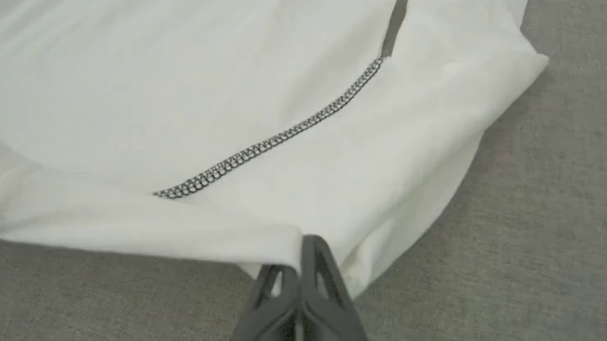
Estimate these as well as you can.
1. How far off is the point at [519, 312] from the point at [482, 109] in cm? Roughly is fine. Don't use digits.
eight centimetres
2. What's the range from the camera to the point at [146, 156] in cm? Roughly is fine. Don't use digits.
nineteen centimetres
3. need distance the point at [95, 295] to the point at [596, 103]
Give it in cm. Roughly is fine. Don't use digits.
twenty-five centimetres
